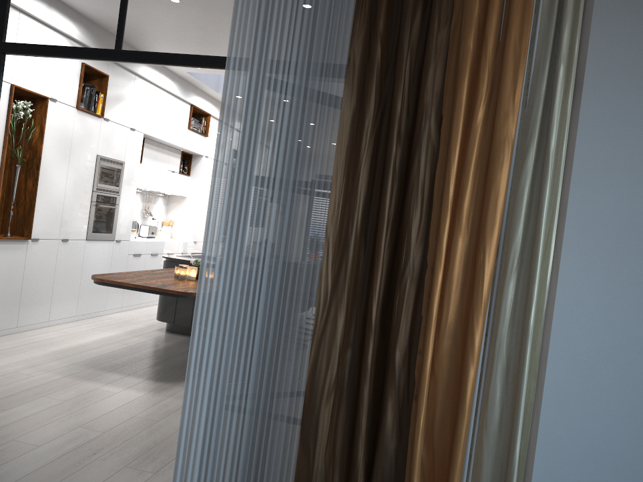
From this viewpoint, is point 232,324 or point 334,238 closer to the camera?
point 334,238

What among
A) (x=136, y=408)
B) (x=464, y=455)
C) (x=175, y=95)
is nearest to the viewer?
(x=464, y=455)

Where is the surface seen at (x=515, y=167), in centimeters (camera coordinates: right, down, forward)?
(71, -27, 216)

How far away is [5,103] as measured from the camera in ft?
17.6

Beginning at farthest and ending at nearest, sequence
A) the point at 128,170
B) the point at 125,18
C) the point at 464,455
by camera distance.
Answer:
the point at 128,170 > the point at 125,18 > the point at 464,455

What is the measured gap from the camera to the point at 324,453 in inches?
84.4

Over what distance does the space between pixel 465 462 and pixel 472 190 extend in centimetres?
100

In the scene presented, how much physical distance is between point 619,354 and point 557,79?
1.00 m

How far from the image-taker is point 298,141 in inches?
92.9

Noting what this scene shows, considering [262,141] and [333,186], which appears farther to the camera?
[262,141]

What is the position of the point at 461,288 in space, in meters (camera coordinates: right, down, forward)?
(0.51, 0.17, 2.17)

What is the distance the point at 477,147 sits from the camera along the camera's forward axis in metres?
2.16

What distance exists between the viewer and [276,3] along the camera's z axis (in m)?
2.37

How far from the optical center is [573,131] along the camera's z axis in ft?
7.34

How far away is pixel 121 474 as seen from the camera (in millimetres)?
3144

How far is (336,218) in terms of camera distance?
2.17 meters

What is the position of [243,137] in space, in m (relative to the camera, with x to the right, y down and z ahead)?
(-0.32, -0.42, 2.41)

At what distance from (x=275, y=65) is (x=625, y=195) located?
4.60 feet

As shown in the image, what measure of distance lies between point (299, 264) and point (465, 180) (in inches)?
27.8

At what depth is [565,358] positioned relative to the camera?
2174 mm

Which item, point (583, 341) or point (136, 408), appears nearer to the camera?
point (583, 341)

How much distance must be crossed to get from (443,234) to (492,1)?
2.85 feet

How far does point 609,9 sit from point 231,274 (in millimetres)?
1739
